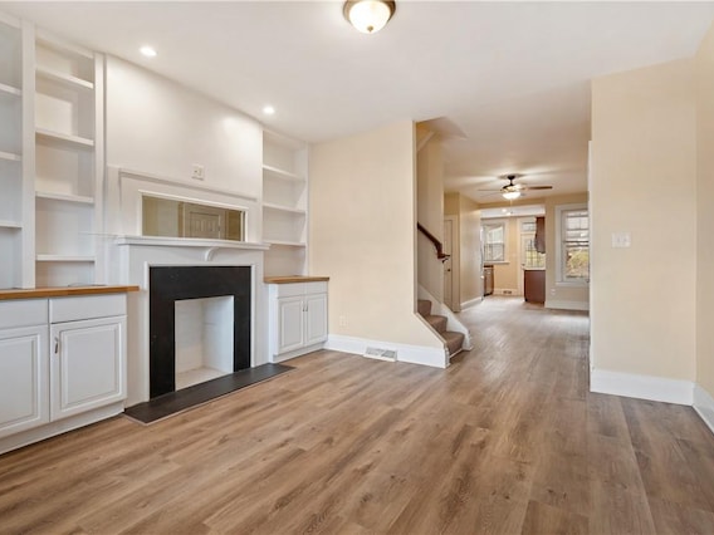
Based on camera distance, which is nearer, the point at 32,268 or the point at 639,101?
the point at 32,268

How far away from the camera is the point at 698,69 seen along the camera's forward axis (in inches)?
105

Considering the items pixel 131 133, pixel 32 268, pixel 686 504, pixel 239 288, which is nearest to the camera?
pixel 686 504

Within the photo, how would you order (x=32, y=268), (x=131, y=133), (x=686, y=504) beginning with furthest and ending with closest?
1. (x=131, y=133)
2. (x=32, y=268)
3. (x=686, y=504)

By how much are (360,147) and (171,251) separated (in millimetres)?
2493

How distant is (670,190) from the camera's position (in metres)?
2.81

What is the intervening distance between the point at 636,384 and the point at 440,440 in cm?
187

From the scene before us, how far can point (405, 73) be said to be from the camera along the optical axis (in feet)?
9.83

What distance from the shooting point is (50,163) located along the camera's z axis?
2530 mm

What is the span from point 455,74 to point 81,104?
9.64ft

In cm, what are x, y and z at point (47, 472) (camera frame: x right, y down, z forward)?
(-158, 105, 181)

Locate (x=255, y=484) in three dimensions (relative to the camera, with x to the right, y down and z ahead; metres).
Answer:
(-0.49, 1.05, 1.75)

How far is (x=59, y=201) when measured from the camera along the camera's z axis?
8.34 ft

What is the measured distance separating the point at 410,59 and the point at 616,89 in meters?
1.74

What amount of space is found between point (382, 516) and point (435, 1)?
2.73 m

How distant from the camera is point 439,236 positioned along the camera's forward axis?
512cm

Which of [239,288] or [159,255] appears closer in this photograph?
[159,255]

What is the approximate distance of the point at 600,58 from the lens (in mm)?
2784

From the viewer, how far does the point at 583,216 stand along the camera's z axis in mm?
8489

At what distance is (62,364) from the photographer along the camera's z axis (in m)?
2.17

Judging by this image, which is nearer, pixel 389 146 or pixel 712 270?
pixel 712 270

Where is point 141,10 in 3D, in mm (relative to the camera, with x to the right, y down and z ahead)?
(-1344, -1602, 2226)

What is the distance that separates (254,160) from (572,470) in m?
3.70
